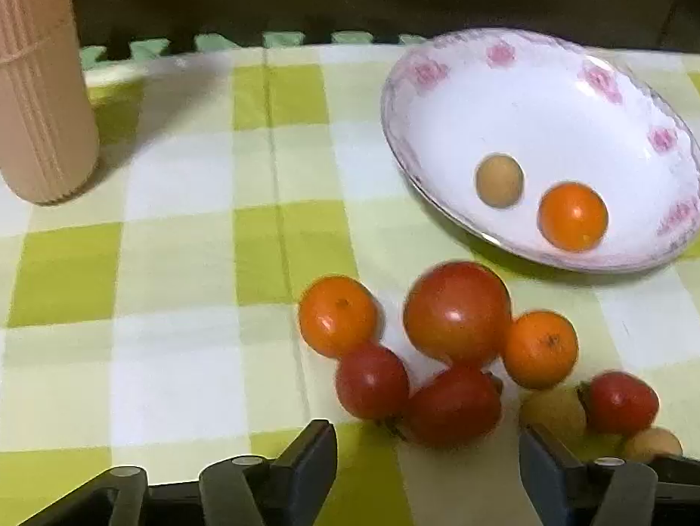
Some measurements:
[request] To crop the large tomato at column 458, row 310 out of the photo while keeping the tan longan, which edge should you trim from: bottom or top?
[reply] Bottom
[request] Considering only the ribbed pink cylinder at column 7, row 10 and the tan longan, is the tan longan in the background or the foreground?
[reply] The background
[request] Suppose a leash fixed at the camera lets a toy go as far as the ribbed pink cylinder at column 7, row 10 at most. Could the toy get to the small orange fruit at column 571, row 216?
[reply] No
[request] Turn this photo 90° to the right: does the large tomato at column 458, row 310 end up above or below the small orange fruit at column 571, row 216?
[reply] Above
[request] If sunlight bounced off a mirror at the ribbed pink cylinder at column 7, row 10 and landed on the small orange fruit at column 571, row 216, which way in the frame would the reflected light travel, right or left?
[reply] Right
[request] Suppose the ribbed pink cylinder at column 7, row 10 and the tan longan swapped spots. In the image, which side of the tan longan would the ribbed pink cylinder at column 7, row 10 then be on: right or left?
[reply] Right
